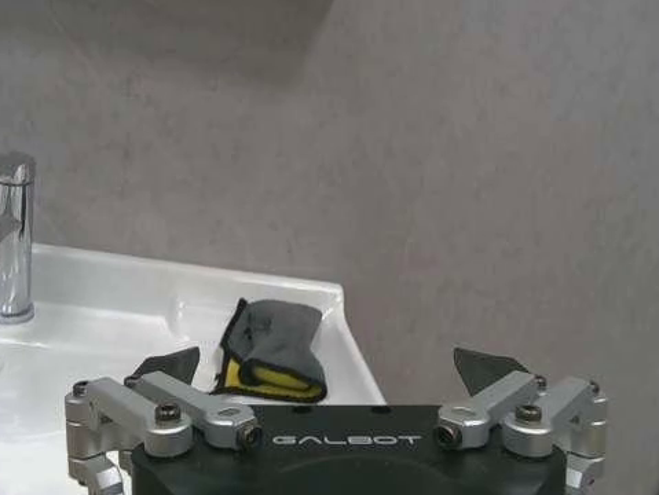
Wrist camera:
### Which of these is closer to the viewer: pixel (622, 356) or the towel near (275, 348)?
towel near (275, 348)

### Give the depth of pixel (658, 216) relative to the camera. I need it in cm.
79.0

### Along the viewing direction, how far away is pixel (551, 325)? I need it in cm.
81.8

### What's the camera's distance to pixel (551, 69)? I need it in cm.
68.8

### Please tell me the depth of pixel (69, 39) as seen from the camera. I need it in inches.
22.4

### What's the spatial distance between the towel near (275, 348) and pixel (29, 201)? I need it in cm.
30.2

